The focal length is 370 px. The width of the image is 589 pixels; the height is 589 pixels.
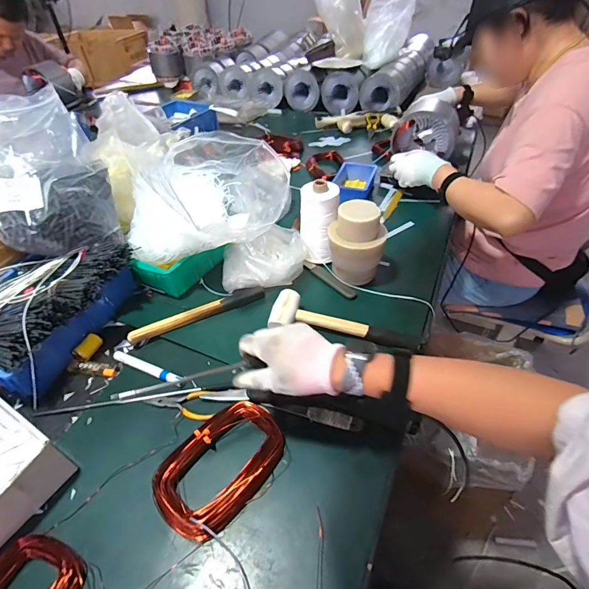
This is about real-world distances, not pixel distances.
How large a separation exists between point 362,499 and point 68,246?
664 mm

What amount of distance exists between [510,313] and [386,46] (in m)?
1.273

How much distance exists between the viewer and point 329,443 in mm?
530

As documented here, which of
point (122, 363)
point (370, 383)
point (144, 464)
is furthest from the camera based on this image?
point (122, 363)

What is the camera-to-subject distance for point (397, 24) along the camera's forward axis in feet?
5.296

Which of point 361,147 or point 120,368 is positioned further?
point 361,147

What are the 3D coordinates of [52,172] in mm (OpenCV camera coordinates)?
(-450, -227, 693)

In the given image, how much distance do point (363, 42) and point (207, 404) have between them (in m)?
1.842

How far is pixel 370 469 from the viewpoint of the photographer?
50.5 centimetres

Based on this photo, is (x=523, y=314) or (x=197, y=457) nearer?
(x=197, y=457)

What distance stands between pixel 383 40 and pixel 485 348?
138.8 centimetres

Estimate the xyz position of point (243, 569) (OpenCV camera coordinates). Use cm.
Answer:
(-5.9, 32.0, 43.3)

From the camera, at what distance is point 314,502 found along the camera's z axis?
48.1 cm

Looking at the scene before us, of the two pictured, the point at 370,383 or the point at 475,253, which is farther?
the point at 475,253

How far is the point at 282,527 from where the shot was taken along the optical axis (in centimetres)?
46.7

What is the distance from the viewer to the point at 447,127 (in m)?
0.961

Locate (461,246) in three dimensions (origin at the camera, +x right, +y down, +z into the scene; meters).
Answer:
(0.489, -0.141, 1.095)

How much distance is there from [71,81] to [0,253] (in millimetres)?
1322

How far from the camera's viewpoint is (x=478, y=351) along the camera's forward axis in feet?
3.507

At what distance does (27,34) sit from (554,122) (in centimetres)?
211.4

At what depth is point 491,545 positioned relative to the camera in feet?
3.606

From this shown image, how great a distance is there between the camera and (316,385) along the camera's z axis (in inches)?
17.34

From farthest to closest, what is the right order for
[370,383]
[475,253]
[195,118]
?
[195,118]
[475,253]
[370,383]
